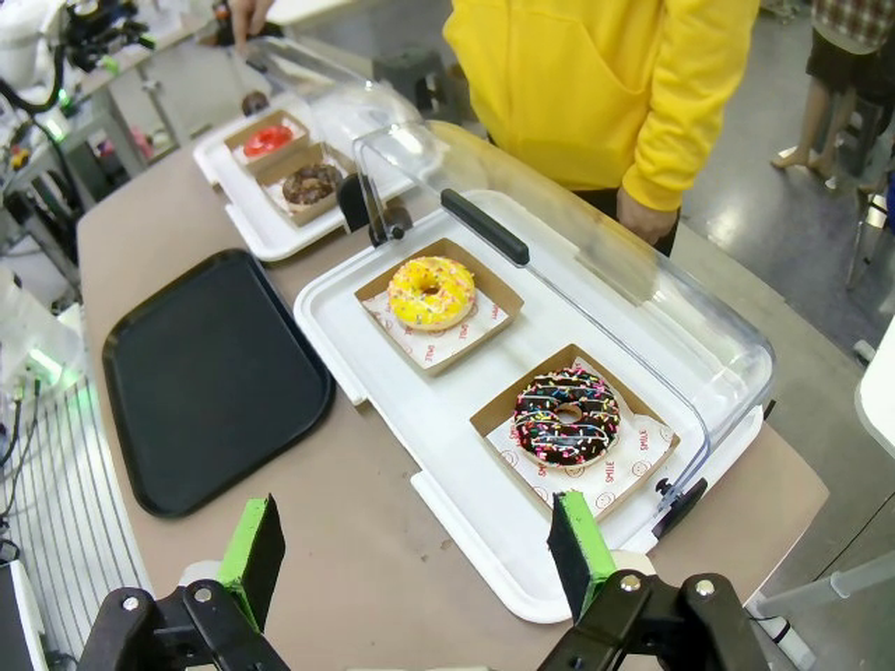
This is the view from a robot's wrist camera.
### the depth at the black tray at <216, 380>? Give it in mm.
553

### How wide is the donut at <574, 392> from the gripper's point of view? Give it in mm.
92

### How far away does the donut at <574, 392> sit from the point where this was shot? Give it in mm.
432

### How much distance separates the camera from the white tray at <495, 520>? Give it in mm.
417

